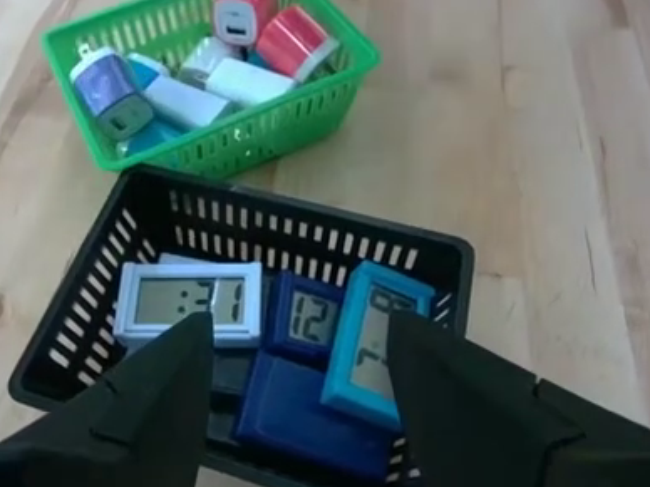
<question>Compute the norm of the vector from pixel 220,215 to the white-framed digital clock at 191,298. Reply in plain English.</question>
<answer>Between pixel 220,215 and the white-framed digital clock at 191,298, the distance is 0.041 m.</answer>
<question>distance from pixel 419,240 to pixel 186,164? Reply in plain English.</question>
<answer>From pixel 419,240 to pixel 186,164 it is 0.119 m.</answer>
<question>Which of the two, pixel 161,362 or the white-framed digital clock at 191,298, is further from the camera? Reply in plain English.</question>
<answer>Of the two, pixel 161,362 and the white-framed digital clock at 191,298, the farther is the white-framed digital clock at 191,298.</answer>
<question>How much distance separates the camera from pixel 531,419? Reply in plain English.</question>
<answer>The estimated depth of pixel 531,419 from the camera is 0.067 m.</answer>
<question>Compare the depth of pixel 419,240 and pixel 299,15; which is closer to the camera? Reply in plain English.</question>
<answer>Looking at pixel 419,240 and pixel 299,15, the camera sits closer to pixel 419,240.</answer>
<question>Could you work out the distance between pixel 263,338 and pixel 161,362? Reply in plain English.</question>
<answer>From pixel 263,338 to pixel 161,362 it is 0.151 m.</answer>
<question>Which is farther from the spot the photo was taken from, pixel 186,164 or pixel 263,338? Reply in plain English.</question>
<answer>As for pixel 186,164 and pixel 263,338, the farther away is pixel 186,164.</answer>
